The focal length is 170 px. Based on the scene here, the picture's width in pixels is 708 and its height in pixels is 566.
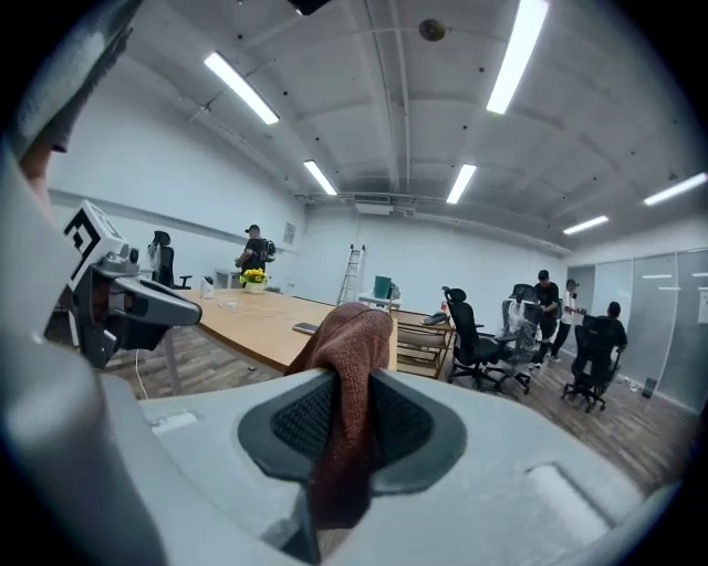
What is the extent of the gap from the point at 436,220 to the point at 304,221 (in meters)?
3.806

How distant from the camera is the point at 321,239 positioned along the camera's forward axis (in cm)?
482.4

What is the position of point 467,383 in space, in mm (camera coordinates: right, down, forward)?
(1264, 1110, 1516)

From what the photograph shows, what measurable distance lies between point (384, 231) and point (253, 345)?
4370 mm

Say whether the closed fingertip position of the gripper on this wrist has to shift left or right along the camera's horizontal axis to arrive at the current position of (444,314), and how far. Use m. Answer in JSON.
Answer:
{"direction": "right", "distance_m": 0.910}

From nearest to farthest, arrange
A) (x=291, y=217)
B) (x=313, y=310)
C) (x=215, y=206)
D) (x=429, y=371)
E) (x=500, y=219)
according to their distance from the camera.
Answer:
(x=313, y=310) → (x=429, y=371) → (x=215, y=206) → (x=500, y=219) → (x=291, y=217)

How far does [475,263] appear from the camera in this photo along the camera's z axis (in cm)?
361.9

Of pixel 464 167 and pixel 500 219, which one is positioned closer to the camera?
pixel 464 167

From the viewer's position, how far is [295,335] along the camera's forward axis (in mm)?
507

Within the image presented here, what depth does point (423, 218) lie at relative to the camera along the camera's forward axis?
3.812 meters

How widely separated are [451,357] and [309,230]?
4.879m

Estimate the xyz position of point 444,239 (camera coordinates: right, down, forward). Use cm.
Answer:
(224.8, -115.9, 386.6)

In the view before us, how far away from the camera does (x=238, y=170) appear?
247.0 centimetres

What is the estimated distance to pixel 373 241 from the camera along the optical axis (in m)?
4.392

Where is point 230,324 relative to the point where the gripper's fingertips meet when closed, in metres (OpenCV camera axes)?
(-0.393, 0.074, 0.349)

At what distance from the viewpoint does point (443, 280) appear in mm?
3835

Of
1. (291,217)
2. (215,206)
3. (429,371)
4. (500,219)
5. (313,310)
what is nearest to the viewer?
(313,310)

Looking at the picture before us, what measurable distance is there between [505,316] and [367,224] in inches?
150.39

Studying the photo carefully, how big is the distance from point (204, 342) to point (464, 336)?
2.794 m

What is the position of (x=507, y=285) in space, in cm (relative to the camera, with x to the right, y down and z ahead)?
(381.1, 2.0, 334.1)

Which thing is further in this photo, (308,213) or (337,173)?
(308,213)

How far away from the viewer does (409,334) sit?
1.766 m

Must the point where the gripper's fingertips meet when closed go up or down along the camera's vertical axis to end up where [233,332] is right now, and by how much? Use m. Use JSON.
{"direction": "down", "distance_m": 0.083}

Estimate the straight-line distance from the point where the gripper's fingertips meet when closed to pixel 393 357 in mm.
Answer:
412

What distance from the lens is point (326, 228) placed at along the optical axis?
188.57 inches

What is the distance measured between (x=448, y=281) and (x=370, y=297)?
106.60 inches
